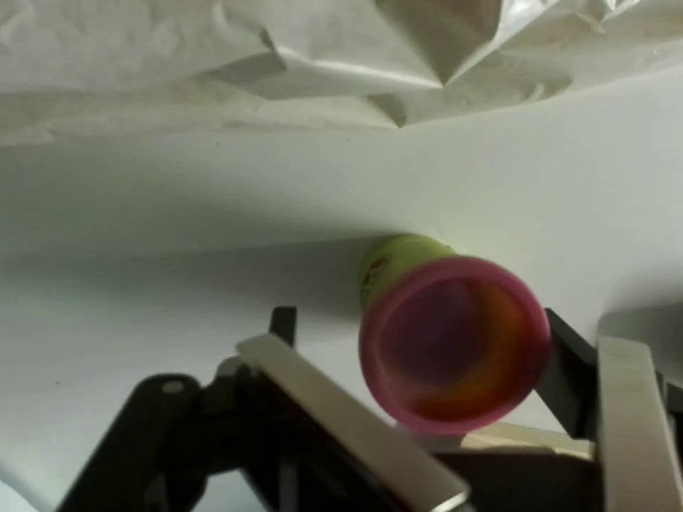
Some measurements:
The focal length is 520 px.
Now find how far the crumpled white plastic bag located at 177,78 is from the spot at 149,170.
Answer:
Measured in 3D, the distance from the spot at 149,170 to the crumpled white plastic bag located at 177,78 is 7.1 cm.
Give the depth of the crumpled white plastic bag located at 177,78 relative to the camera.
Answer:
The crumpled white plastic bag located at 177,78 appears at a camera distance of 10.3 cm.
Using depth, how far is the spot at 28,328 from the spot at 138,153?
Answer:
The distance from the spot at 28,328 to the spot at 138,153 is 7.6 cm.
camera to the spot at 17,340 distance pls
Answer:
From the viewpoint of this photo, the spot at 17,340 is 18.1 cm away.
